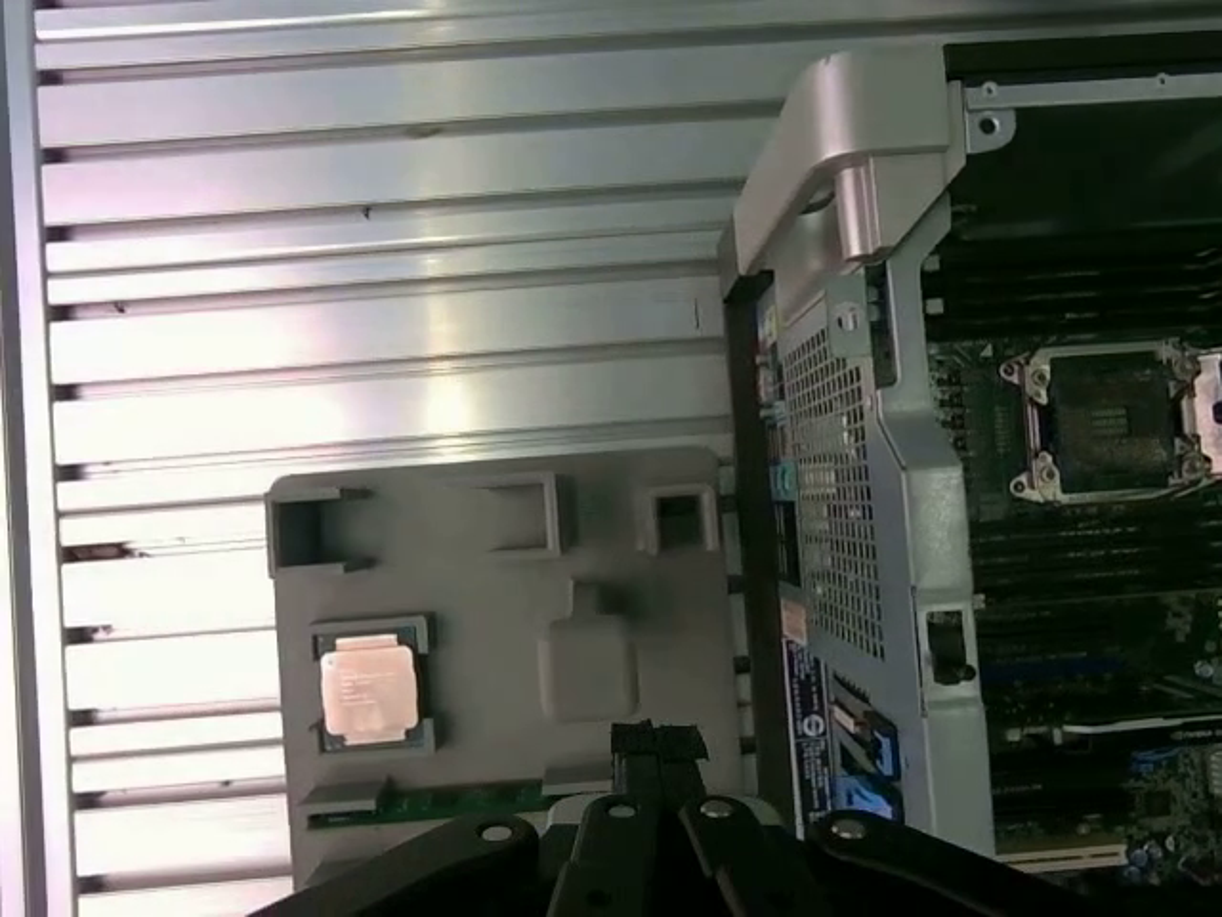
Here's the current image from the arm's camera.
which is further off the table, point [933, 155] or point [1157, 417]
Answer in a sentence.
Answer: Of point [933, 155] and point [1157, 417], point [933, 155] is higher.
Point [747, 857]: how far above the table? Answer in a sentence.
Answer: Measured up from the table, point [747, 857] is at 10.5 inches.
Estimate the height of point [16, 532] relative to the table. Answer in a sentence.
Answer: Relative to the table, the height of point [16, 532] is 0.0 inches.
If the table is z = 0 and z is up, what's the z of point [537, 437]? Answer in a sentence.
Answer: Point [537, 437] is 0.0 inches above the table.
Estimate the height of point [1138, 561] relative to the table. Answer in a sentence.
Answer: Measured up from the table, point [1138, 561] is at 0.6 inches.
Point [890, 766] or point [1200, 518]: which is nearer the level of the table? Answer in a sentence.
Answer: Of point [890, 766] and point [1200, 518], point [1200, 518] is lower.
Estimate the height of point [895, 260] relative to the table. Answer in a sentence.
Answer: Point [895, 260] is 6.0 inches above the table.
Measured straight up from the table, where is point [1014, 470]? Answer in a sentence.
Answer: Relative to the table, the height of point [1014, 470] is 0.6 inches.
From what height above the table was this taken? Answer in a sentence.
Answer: The lens's height over the table is 14.6 inches.
